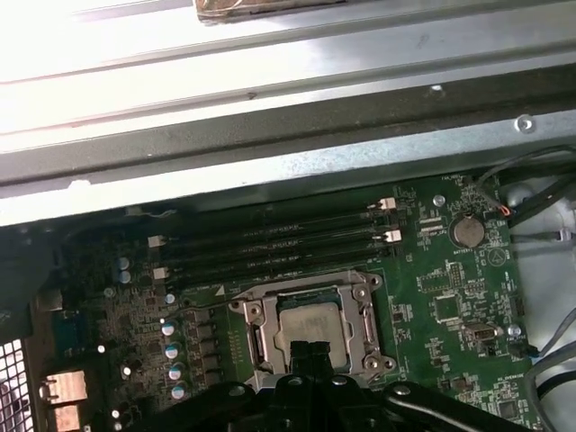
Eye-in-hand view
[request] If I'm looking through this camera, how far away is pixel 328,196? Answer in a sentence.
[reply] From where the picture was taken, pixel 328,196 is about 23.9 centimeters away.
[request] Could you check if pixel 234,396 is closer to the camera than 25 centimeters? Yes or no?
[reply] Yes
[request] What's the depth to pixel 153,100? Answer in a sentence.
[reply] In camera coordinates, pixel 153,100 has a depth of 26.5 centimeters.
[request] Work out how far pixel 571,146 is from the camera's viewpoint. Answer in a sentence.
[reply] Along the camera's viewing axis, pixel 571,146 is 20.5 centimeters out.
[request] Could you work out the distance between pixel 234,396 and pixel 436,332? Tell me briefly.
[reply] Straight-line distance, pixel 234,396 to pixel 436,332: 17.7 centimeters.
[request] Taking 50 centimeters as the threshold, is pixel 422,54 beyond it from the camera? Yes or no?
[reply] No
